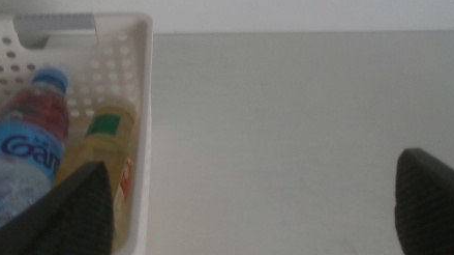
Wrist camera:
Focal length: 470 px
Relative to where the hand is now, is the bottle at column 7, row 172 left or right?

left

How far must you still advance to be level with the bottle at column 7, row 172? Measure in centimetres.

approximately 18.2 centimetres

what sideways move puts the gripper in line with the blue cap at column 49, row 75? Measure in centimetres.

18.9 centimetres to the left

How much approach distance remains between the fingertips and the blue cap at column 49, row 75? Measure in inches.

approximately 12.6 inches

